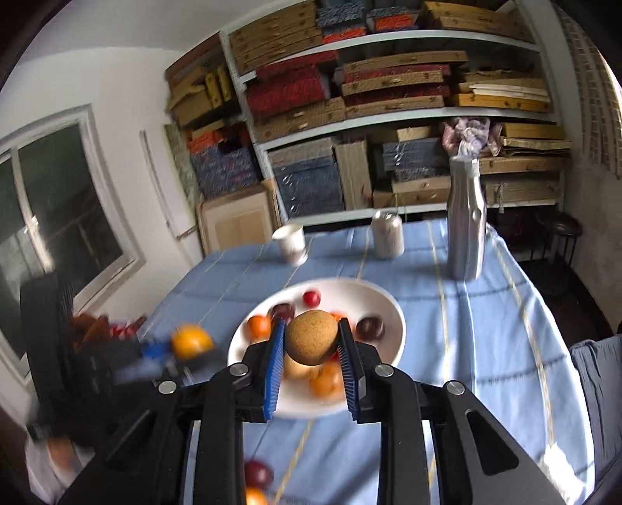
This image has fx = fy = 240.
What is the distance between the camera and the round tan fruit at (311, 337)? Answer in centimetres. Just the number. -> 10.2
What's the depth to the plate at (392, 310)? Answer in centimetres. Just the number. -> 32.2
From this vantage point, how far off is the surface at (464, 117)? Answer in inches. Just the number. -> 35.7
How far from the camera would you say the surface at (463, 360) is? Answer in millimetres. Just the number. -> 242
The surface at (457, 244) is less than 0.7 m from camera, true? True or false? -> True.
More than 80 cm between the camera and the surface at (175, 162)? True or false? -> True.
